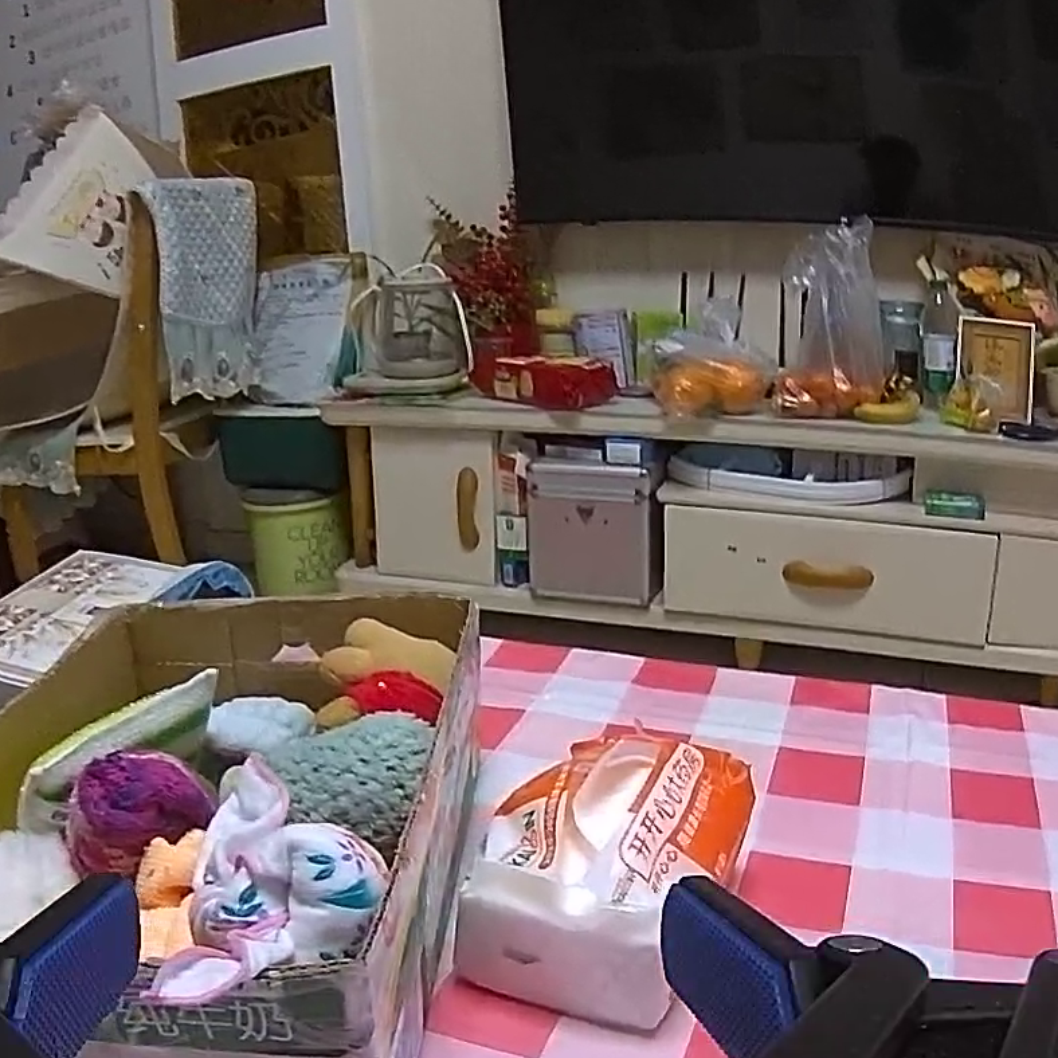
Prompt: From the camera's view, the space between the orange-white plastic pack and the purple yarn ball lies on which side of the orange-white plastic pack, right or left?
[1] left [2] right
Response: 1

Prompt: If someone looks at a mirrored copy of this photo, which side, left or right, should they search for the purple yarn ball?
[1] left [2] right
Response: 2

